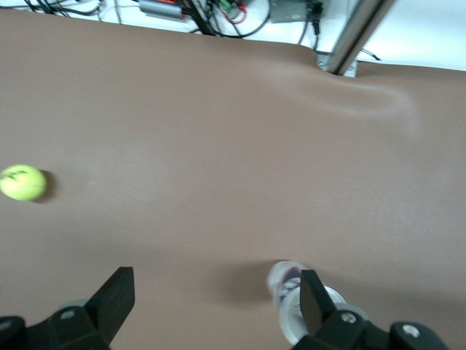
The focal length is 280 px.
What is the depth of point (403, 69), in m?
0.58
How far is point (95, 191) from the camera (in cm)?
56.9
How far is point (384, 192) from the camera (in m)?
0.55
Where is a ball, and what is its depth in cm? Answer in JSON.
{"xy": [23, 182], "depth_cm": 52.1}
